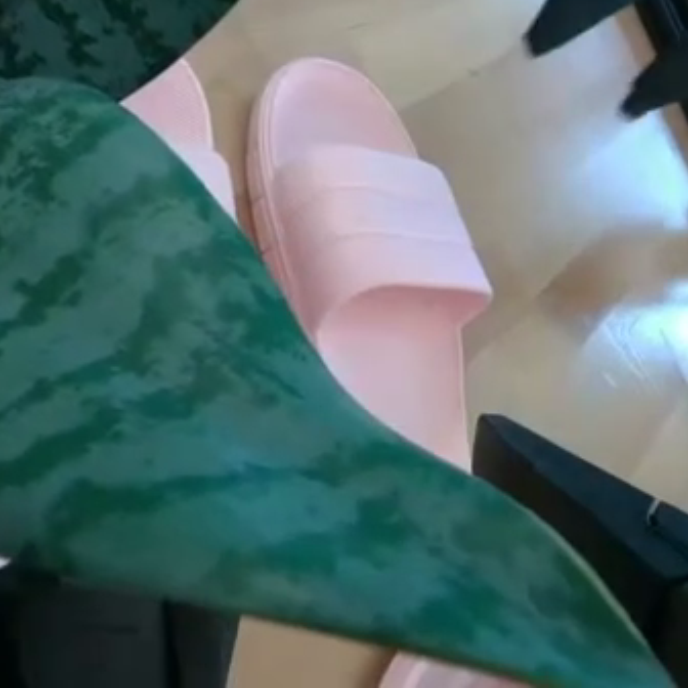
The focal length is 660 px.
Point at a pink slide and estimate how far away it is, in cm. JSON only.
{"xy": [365, 240], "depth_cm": 27.0}
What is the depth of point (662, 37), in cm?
57.1
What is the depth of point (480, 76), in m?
0.42
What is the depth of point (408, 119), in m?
0.38
